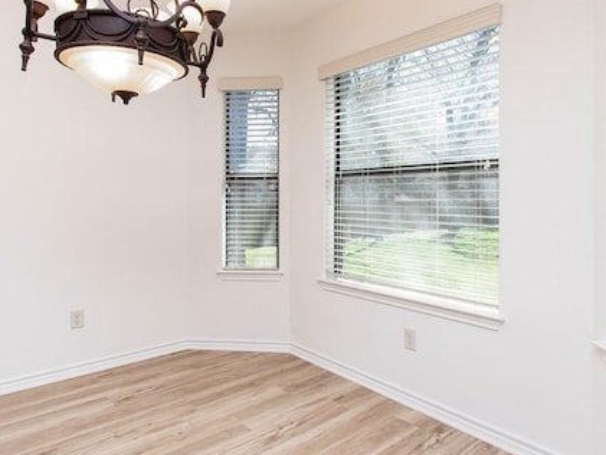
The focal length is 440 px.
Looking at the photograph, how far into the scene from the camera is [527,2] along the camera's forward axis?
2.02 meters

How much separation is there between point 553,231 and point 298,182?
1.84 meters

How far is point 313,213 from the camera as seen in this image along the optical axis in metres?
3.26

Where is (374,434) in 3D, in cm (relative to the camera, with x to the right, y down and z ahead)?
(37, 106, 232)

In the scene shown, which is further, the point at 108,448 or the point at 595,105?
the point at 108,448

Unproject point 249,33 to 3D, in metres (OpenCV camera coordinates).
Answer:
(-0.43, -1.55, 3.42)

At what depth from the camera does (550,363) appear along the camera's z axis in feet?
6.61

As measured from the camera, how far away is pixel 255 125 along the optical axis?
11.4 ft

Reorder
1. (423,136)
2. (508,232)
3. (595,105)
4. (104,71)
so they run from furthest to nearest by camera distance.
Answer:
(423,136), (508,232), (595,105), (104,71)

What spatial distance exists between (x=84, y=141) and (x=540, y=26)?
9.08ft

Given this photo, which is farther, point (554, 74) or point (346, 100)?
point (346, 100)

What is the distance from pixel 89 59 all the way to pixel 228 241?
236 cm

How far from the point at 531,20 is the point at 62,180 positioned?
2850 millimetres

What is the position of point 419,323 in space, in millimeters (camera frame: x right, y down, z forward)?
(674, 549, 2584)

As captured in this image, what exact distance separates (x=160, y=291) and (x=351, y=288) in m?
1.50

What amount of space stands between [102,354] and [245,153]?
5.96 feet

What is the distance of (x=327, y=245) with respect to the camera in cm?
320

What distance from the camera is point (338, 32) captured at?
3.02m

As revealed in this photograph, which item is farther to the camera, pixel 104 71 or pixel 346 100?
pixel 346 100

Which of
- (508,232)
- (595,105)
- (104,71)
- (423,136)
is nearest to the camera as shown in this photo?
(104,71)

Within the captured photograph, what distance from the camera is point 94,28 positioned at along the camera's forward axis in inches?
48.6

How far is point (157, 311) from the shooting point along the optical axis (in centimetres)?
342

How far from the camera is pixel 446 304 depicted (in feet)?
7.97
